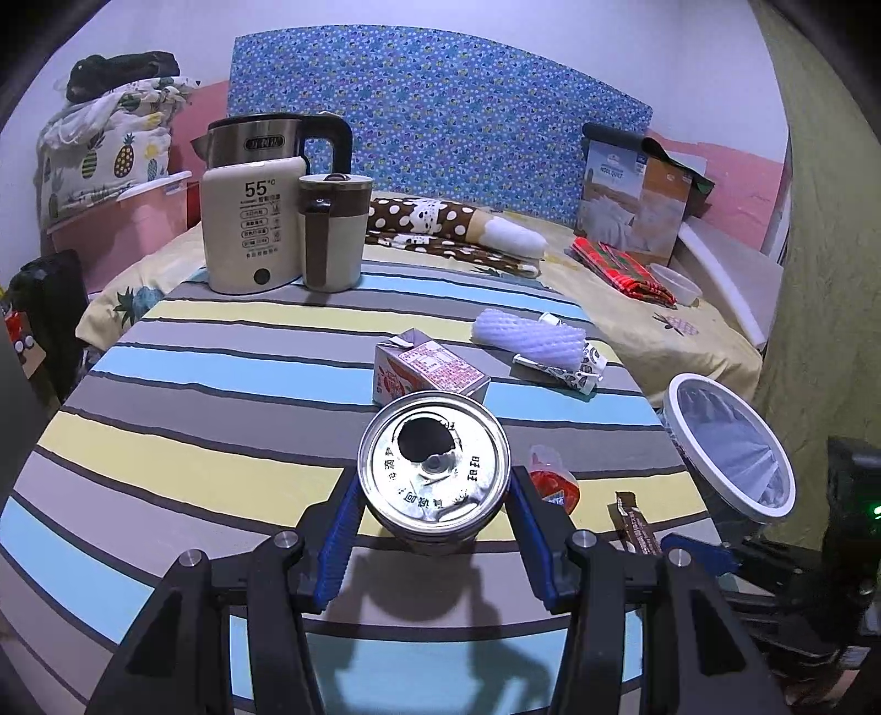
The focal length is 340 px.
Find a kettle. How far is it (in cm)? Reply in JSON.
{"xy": [252, 155], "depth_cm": 26.5}
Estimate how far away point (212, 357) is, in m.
0.257
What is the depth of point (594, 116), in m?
1.067
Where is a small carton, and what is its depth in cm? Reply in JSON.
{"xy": [411, 361], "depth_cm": 20.9}
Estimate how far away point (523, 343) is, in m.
0.303
